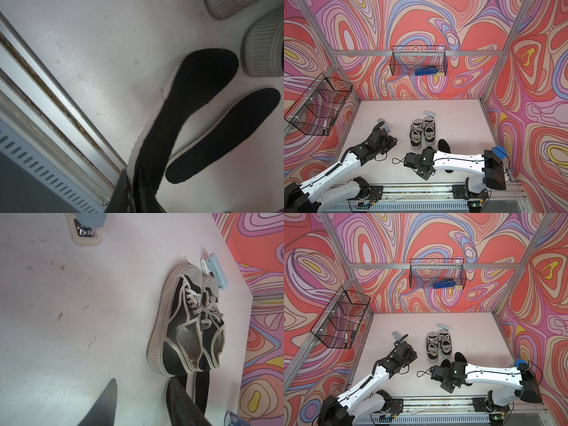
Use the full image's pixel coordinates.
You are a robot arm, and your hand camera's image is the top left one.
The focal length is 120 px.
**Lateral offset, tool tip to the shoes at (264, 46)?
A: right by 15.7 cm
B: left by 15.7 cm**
A

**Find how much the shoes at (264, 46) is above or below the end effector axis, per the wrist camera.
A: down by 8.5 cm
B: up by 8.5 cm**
B

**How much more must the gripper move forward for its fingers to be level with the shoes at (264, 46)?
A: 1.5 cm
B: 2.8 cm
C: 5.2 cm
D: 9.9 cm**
D

